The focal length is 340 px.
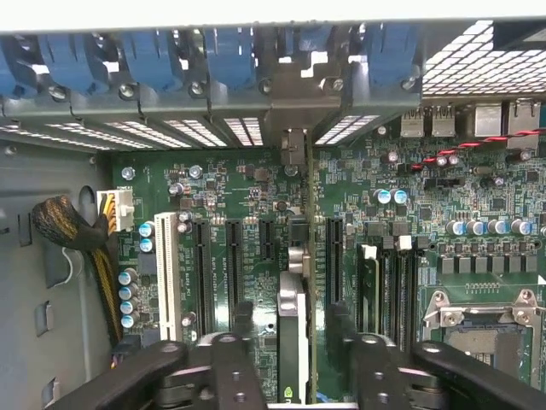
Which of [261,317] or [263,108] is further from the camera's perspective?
[261,317]

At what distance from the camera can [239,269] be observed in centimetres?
20.8

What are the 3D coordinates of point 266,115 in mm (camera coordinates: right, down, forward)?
(-2, -30, 109)

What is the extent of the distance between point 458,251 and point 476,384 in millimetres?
145

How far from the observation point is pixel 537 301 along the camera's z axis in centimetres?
21.3

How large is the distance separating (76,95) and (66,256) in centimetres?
9.7

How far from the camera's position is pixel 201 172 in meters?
0.21

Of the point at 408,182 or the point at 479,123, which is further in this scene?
the point at 408,182

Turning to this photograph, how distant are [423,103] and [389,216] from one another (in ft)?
0.22

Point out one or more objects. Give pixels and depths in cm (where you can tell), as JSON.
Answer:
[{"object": "gpu", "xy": [293, 350]}, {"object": "CPU socket", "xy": [481, 328], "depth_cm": 21.1}]

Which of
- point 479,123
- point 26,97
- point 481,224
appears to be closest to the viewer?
point 26,97

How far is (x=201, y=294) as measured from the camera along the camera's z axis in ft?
0.69

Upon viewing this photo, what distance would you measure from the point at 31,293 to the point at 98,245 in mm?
33

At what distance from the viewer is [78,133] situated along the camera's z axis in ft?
0.42

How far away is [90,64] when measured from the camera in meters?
0.09

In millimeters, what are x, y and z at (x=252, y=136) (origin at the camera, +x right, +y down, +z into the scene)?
(-9, -34, 155)

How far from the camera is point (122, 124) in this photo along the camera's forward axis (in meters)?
0.12

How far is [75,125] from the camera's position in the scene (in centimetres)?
11.6
